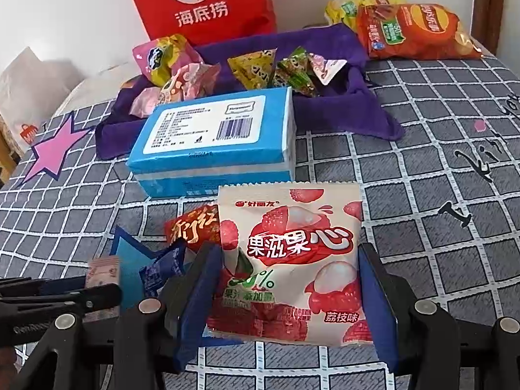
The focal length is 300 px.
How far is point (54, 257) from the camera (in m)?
0.25
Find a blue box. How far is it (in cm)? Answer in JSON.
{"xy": [194, 147], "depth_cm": 24.8}
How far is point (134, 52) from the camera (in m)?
0.43
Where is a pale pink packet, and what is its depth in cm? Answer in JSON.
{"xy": [288, 285], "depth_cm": 10.6}
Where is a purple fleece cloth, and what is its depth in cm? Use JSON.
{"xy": [348, 105], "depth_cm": 29.9}
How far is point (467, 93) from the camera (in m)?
0.33
